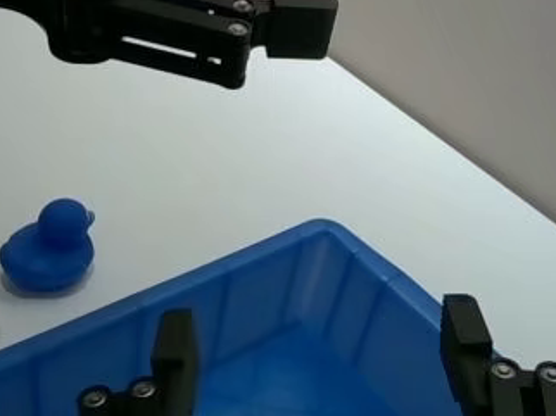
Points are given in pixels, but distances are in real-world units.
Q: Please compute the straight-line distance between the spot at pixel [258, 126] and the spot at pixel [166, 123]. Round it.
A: Looks like 3 inches.
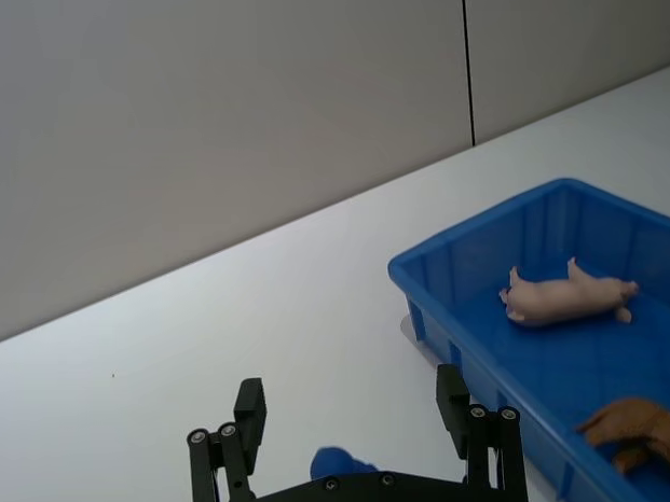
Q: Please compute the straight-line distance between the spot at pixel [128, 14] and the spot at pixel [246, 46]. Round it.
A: Looks like 4 inches.
